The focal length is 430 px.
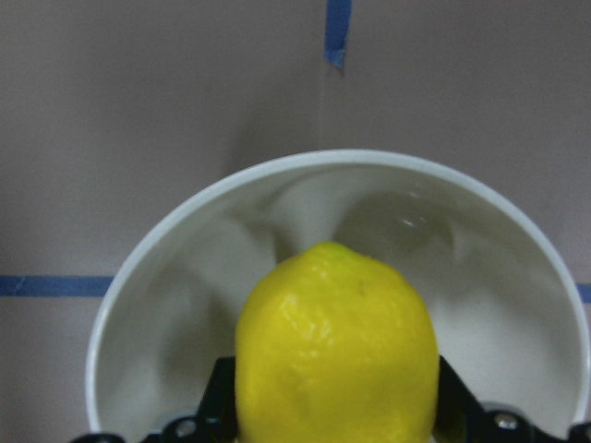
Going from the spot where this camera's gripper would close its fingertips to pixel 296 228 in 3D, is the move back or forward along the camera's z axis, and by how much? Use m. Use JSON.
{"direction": "forward", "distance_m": 0.028}

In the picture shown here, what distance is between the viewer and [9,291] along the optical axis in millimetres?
195

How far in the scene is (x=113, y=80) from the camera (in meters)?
0.17

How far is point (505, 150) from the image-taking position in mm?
184

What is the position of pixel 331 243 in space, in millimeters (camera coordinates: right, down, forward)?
(12, 7, 148)

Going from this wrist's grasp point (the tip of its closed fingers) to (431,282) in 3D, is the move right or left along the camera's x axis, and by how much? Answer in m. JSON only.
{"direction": "right", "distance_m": 0.050}

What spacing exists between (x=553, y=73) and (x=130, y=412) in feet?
0.68

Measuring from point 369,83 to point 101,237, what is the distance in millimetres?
134

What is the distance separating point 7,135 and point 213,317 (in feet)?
0.38

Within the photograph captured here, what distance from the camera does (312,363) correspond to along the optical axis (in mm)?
122

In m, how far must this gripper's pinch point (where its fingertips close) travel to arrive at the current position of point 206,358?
0.05

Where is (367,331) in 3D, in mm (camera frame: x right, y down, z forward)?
(21, 32, 125)

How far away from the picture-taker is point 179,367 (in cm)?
16.8

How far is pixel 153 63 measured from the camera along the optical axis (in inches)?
6.82

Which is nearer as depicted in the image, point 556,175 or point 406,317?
point 406,317

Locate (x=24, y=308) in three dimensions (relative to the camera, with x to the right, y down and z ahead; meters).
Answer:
(-0.126, 0.040, 0.197)

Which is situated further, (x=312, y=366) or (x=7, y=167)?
(x=7, y=167)

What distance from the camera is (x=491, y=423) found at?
0.11 metres

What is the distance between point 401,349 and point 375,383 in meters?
0.01

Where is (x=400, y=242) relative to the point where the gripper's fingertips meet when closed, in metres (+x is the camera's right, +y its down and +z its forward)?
(0.034, -0.049, 0.032)

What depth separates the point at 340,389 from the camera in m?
0.12

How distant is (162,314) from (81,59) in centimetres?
10.7

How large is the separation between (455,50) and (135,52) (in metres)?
0.13

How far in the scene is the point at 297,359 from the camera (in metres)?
0.12
